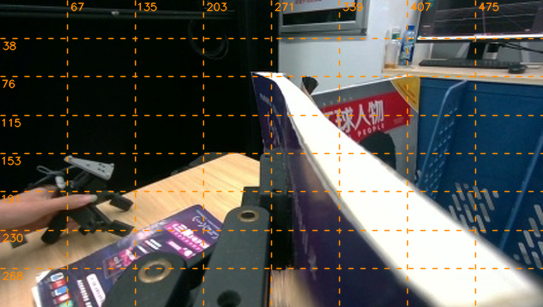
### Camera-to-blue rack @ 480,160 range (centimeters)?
35.3

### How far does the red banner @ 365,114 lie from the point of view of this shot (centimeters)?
33.3

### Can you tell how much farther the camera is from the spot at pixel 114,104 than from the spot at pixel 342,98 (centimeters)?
108.1

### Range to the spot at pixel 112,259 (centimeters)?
42.1

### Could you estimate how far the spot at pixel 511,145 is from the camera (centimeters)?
32.6

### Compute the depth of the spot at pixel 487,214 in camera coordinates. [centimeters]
36.4

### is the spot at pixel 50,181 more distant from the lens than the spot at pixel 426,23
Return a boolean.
false

